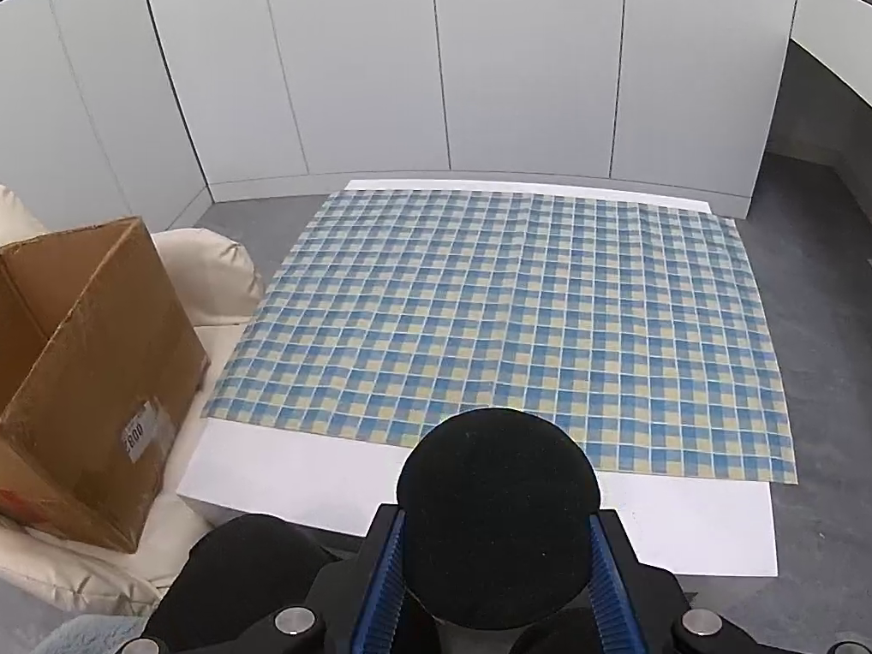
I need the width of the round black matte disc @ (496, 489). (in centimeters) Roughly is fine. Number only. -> 4
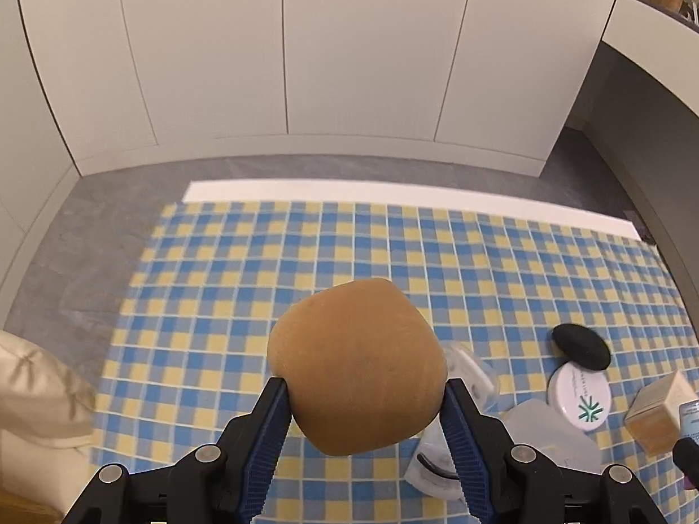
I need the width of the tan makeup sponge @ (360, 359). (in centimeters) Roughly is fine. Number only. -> 5
